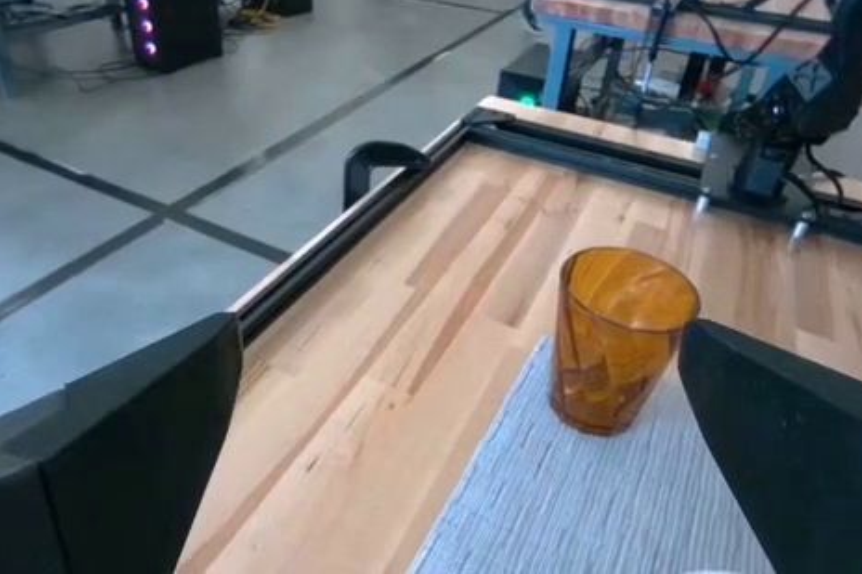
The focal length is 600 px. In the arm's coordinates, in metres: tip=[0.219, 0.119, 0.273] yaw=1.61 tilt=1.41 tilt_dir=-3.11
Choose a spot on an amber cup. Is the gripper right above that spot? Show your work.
Amber cup: at (626, 296)
Going straight down, the gripper lands: below the picture
Gap right in the picture ≈ 0.152 m
Gap up in the picture ≈ 0.289 m
Picture right, in the arm's axes = (cos(yaw), sin(yaw)) = (cos(1.61), sin(1.61)) = (-0.039, 0.999)
Picture up, in the arm's axes = (-sin(yaw), cos(yaw)) = (-0.999, -0.039)
Move = gap right · picture right + gap up · picture up = 0.152 · (-0.039, 0.999) + 0.289 · (-0.999, -0.039) = (-0.295, 0.141) m
Goal = tip + move = (0.219, 0.119) + (-0.295, 0.141) = (-0.076, 0.260) m
Distance to move = √((-0.295)² + 0.141²) = 0.327 m
Lined up (within 0.02 m)? 0.327 ≥ 0.02, so no
